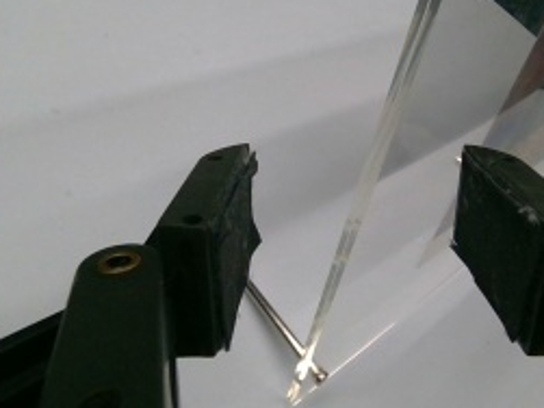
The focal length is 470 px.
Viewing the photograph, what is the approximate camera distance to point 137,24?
0.362 metres

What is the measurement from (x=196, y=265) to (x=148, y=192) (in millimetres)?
213

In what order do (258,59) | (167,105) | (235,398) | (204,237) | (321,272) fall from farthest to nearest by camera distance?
(258,59)
(167,105)
(321,272)
(235,398)
(204,237)

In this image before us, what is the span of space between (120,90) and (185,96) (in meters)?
0.042

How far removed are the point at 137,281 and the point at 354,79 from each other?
1.172ft

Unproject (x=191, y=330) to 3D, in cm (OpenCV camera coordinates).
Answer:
(-1.4, 2.2, 8.4)

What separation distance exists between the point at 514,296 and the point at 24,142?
0.906 ft

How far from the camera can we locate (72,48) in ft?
1.085

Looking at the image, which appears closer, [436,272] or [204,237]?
[204,237]

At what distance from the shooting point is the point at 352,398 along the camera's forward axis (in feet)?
0.801

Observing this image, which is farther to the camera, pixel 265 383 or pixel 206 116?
pixel 206 116

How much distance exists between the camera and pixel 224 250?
3.28 inches

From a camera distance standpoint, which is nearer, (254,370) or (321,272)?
(254,370)

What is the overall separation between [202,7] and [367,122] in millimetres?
168

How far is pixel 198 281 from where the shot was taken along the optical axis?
0.080m

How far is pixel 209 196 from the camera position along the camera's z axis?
86mm

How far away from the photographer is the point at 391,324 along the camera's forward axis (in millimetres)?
273

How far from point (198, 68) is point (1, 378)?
30.8 cm

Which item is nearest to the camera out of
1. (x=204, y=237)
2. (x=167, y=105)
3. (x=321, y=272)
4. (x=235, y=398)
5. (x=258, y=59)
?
(x=204, y=237)

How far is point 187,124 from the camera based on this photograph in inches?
12.59

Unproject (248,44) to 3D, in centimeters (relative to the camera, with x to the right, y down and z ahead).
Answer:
(-1.9, -13.0, 38.3)

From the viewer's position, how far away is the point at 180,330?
85 millimetres

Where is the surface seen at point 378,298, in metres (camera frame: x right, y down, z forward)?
(0.064, 0.057, 0.280)
